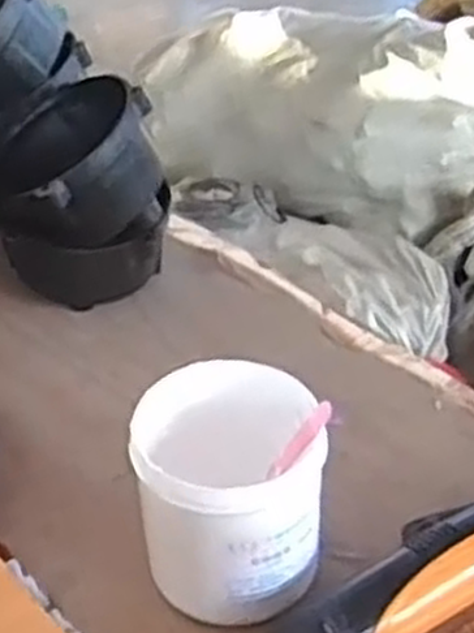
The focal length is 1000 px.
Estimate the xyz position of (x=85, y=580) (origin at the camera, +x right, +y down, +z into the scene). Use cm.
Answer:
(-8.5, 14.7, 55.1)

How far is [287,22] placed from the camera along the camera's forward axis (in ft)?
6.337

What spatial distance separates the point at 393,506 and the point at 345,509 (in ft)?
0.098

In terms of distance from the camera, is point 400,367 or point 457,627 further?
point 400,367

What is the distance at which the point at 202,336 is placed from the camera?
2.336ft

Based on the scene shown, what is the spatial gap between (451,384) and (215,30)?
1443 millimetres

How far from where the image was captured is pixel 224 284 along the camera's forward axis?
77.6cm

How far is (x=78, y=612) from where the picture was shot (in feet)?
1.764

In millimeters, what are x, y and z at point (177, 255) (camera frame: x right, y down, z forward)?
(-48, -48, 803)

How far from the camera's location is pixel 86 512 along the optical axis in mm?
587

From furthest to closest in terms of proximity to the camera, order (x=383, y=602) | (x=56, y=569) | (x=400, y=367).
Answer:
(x=400, y=367) > (x=56, y=569) > (x=383, y=602)

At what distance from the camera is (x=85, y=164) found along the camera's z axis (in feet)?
2.162

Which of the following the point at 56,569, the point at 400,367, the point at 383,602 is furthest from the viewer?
the point at 400,367

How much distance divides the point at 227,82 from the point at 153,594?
1.444 meters

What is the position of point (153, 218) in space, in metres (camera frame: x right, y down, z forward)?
(-0.060, -0.070, 0.713)

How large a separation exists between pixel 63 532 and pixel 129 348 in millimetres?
171

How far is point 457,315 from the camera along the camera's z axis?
174.3 centimetres

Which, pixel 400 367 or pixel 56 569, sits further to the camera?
pixel 400 367

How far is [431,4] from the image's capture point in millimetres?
2216

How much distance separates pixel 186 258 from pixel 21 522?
289 mm

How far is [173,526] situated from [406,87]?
1382mm

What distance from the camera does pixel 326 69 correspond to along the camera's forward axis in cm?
185.0

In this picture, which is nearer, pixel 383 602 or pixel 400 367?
pixel 383 602
